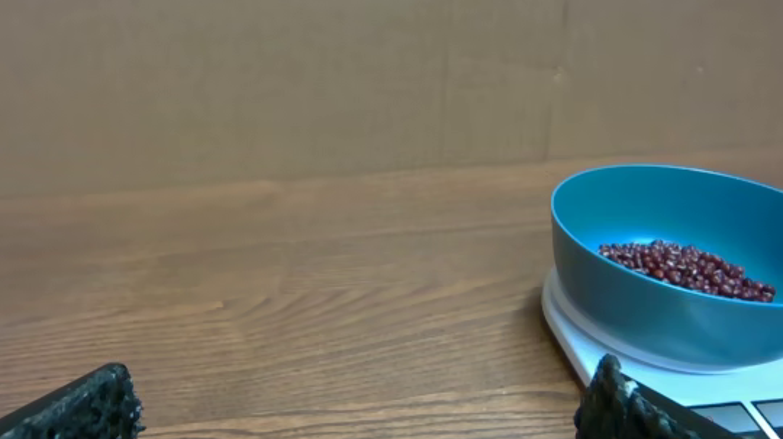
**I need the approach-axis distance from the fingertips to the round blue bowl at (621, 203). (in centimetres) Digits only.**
26.9

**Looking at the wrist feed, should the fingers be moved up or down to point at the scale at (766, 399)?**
down

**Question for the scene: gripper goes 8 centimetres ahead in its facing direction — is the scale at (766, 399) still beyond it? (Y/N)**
Y.

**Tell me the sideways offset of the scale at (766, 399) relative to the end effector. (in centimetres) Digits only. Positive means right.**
23.2

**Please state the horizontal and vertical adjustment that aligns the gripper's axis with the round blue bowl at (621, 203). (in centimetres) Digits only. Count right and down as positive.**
[20.1, 7.5]

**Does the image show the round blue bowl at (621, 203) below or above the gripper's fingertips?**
Above.

